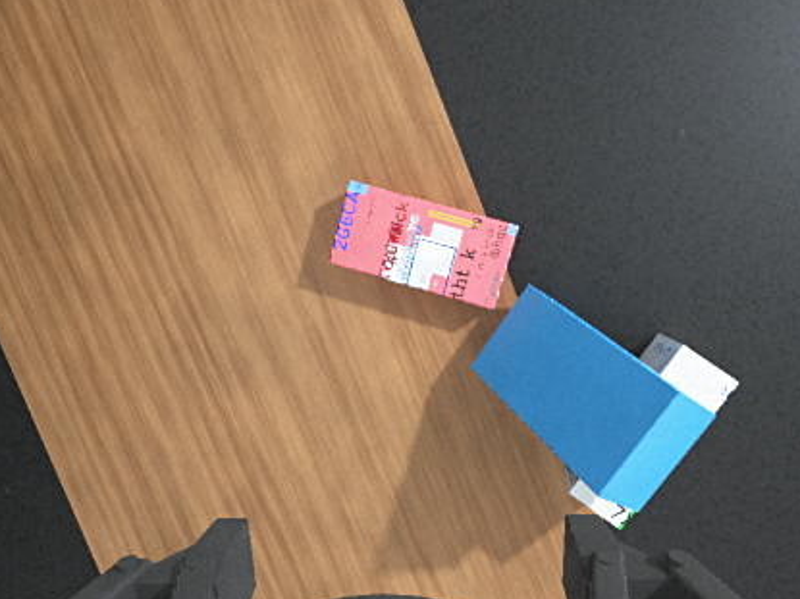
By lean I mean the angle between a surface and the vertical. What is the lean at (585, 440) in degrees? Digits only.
42

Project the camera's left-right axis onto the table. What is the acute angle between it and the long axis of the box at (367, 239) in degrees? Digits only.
15

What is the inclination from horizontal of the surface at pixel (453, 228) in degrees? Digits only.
0

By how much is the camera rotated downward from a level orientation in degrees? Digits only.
79

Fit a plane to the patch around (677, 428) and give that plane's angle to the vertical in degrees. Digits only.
48

